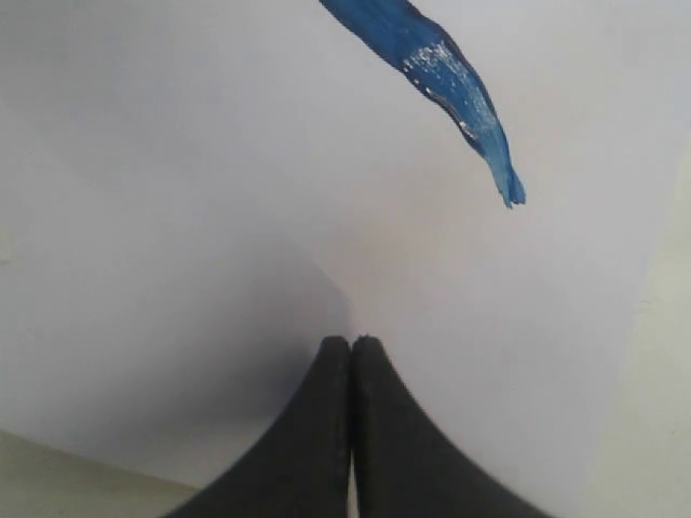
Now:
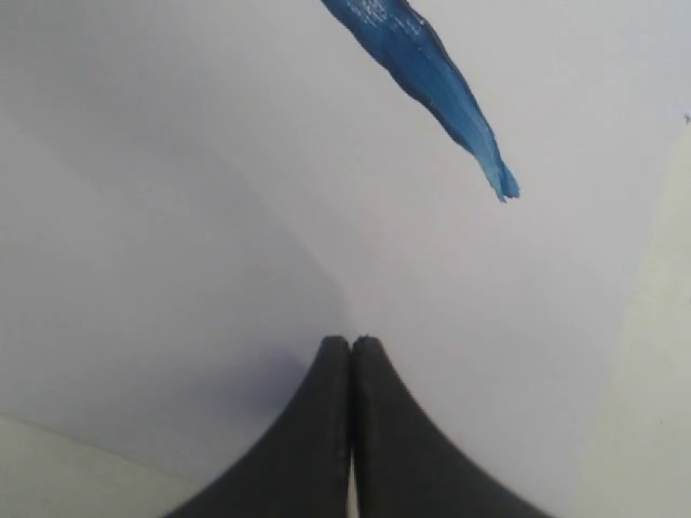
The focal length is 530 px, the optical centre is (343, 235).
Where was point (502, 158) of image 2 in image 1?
[512, 163]
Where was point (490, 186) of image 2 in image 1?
[498, 191]
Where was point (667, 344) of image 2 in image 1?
[678, 355]
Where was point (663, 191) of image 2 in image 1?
[675, 199]
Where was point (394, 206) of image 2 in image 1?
[399, 210]
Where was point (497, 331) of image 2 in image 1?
[502, 339]
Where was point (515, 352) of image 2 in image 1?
[521, 360]
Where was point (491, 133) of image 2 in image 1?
[500, 138]
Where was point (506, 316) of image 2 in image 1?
[512, 324]
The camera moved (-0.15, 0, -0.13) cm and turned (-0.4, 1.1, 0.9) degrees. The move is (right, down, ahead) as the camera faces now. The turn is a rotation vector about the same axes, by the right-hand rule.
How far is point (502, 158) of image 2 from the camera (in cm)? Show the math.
Match in image 1: (512, 163)
Lens distortion: small
Without the rotation = (512, 163) rotated by (0.4, -1.1, -0.9) degrees = (500, 157)
Parallax in x = 500 − 502 = -2 px, too small to triangulate
Depth ≈ 16.2 cm
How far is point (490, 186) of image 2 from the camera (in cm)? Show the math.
Match in image 1: (498, 191)
Lens distortion: small
Without the rotation = (498, 191) rotated by (0.4, -1.1, -0.9) degrees = (486, 185)
Parallax in x = 486 − 490 = -4 px, too small to triangulate
Depth ≈ 15.8 cm
